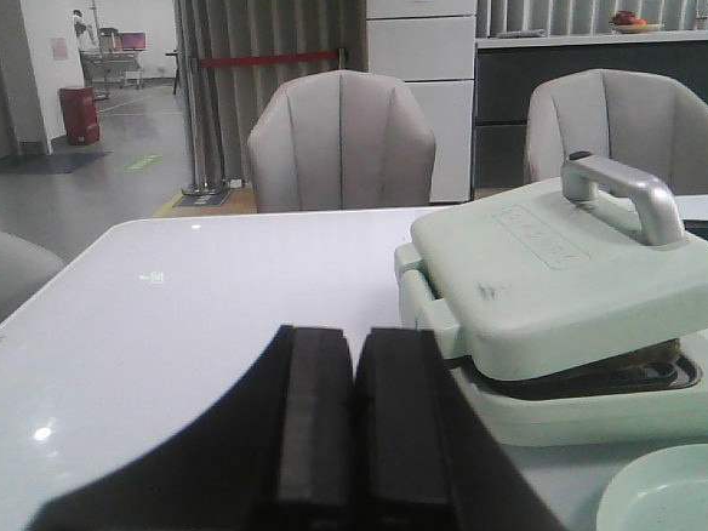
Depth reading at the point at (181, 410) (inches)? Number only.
18.4
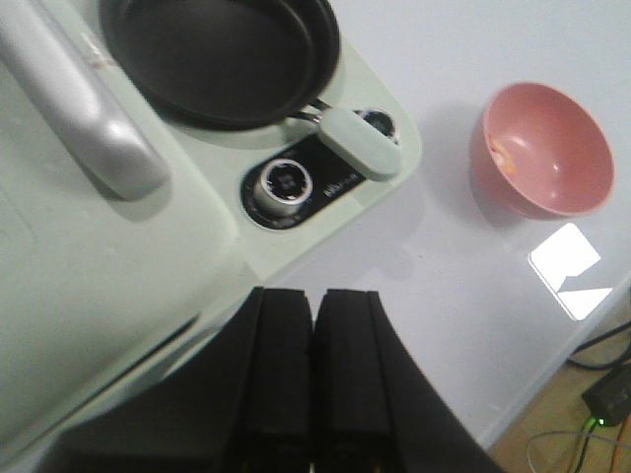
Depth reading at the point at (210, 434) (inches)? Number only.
2.6
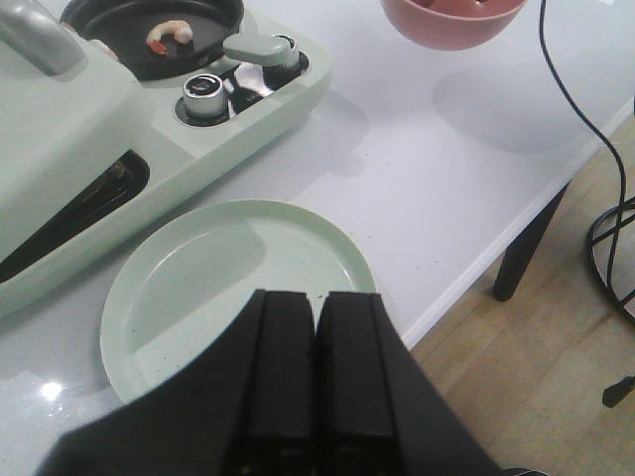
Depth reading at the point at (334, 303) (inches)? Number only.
4.2
